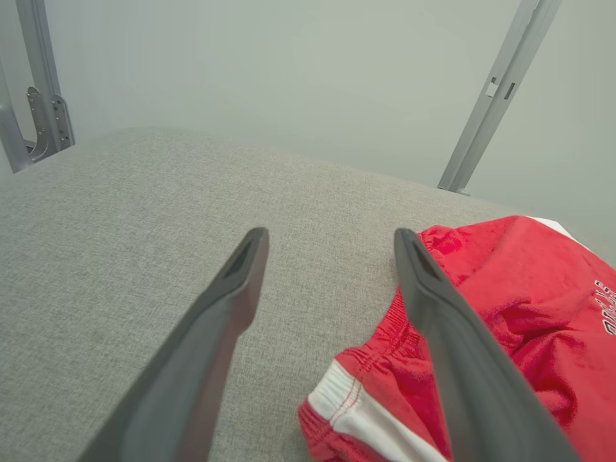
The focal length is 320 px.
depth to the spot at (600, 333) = 0.193 m.
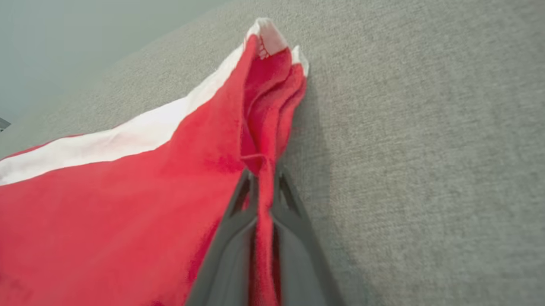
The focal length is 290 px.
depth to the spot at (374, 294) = 0.097 m.
